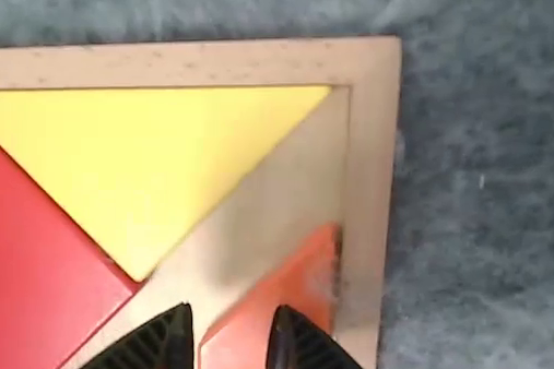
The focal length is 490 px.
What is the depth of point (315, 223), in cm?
13.1
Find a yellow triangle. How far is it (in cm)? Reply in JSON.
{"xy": [137, 163], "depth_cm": 13.6}
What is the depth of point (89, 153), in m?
0.138
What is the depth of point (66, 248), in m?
0.147
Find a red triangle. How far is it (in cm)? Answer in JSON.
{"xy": [49, 286], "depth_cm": 15.2}
